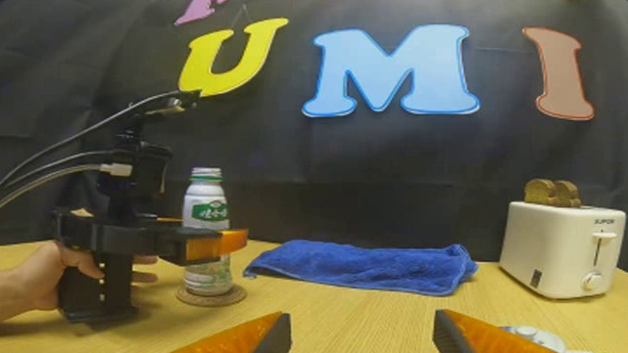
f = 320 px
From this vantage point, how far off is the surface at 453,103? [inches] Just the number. 21.9
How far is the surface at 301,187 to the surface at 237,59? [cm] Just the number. 40.7
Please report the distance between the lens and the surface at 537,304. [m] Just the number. 0.302
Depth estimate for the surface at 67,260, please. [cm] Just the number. 21.1
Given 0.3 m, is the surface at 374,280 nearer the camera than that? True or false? false
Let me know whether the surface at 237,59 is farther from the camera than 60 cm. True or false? true
